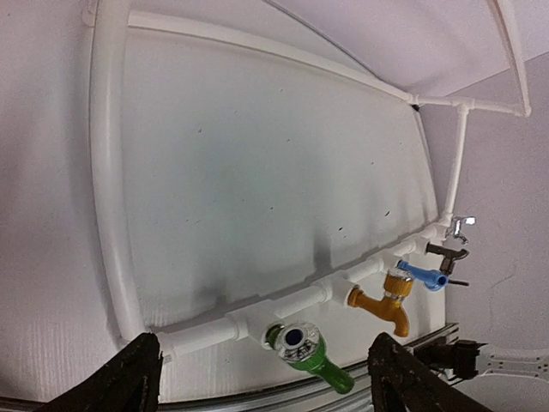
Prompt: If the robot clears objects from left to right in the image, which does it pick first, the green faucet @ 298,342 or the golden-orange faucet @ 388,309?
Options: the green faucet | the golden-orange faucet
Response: the green faucet

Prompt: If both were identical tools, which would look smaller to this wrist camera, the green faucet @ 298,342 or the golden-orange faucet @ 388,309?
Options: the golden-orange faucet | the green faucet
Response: the golden-orange faucet

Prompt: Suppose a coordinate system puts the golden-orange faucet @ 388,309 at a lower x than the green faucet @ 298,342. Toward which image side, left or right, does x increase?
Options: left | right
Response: left

